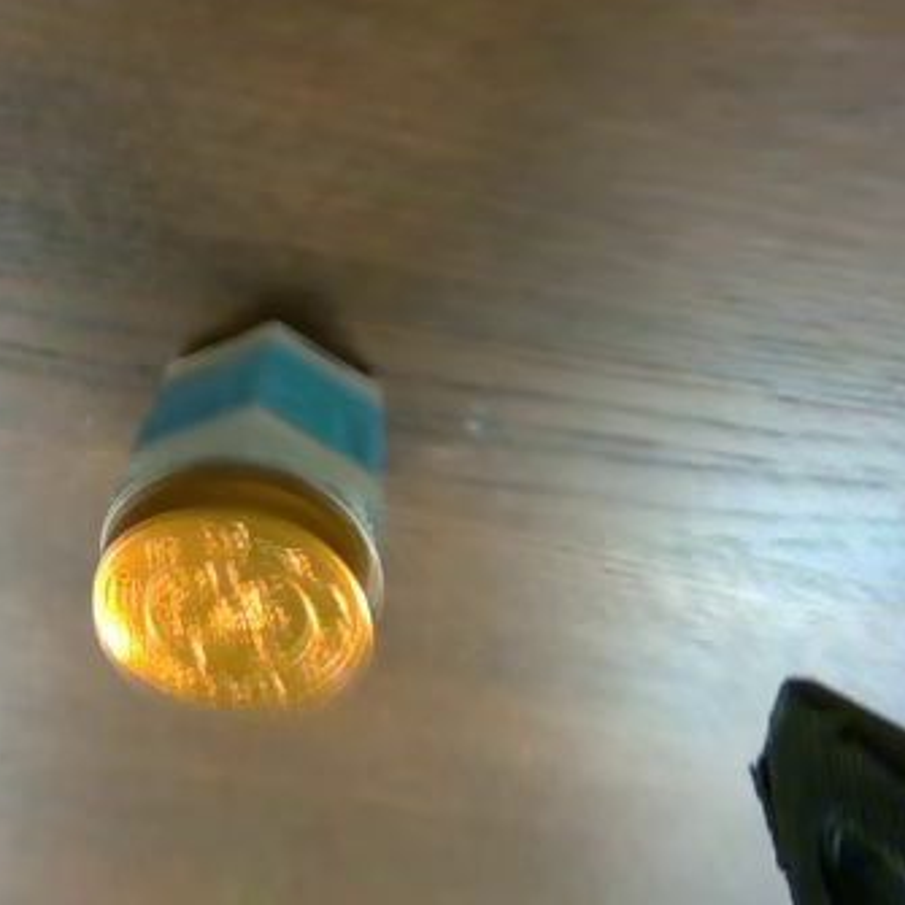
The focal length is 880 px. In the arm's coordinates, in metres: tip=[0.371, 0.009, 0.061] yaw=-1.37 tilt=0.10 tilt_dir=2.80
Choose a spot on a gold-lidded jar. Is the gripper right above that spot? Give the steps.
Gold-lidded jar: pixel (241, 565)
Where the gripper would land: (350, 599)
Offset right in the picture ≈ -0.014 m
Offset up in the picture ≈ 0.005 m
Picture right, in the arm's axes = (cos(yaw), sin(yaw)) = (cos(-1.37), sin(-1.37)) = (0.199, -0.980)
Picture up, in the arm's axes = (-sin(yaw), cos(yaw)) = (0.980, 0.199)
Move = offset right × picture right + offset up × picture up = -0.014 × (0.199, -0.980) + 0.005 × (0.980, 0.199) = (0.002, 0.015) m
New position = tip + move = (0.371, 0.009) + (0.002, 0.015) = (0.373, 0.024) m
Length of the move = √(0.002² + 0.015²) = 0.015 m
Lined up (within 0.02 m)? 0.015 < 0.02, so yes
